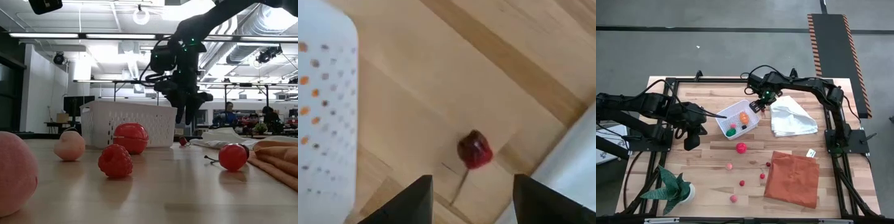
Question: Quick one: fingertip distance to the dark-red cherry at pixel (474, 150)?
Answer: Approx. 3.8 cm.

